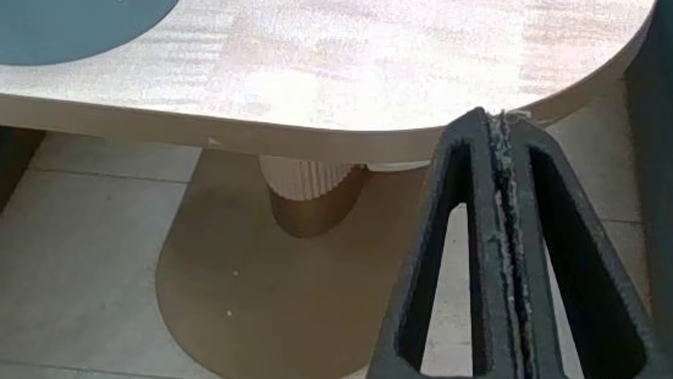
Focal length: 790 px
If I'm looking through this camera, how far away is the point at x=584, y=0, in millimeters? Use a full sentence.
From the lens, the point at x=584, y=0 is about 335 millimeters away.
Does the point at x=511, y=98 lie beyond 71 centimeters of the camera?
no
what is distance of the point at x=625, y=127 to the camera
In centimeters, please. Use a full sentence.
The estimated depth of the point at x=625, y=127 from the camera is 124.8 centimeters.
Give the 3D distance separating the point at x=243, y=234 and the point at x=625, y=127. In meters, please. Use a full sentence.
The 3D distance between the point at x=243, y=234 and the point at x=625, y=127 comes to 0.639 meters.
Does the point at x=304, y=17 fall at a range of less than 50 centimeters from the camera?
yes
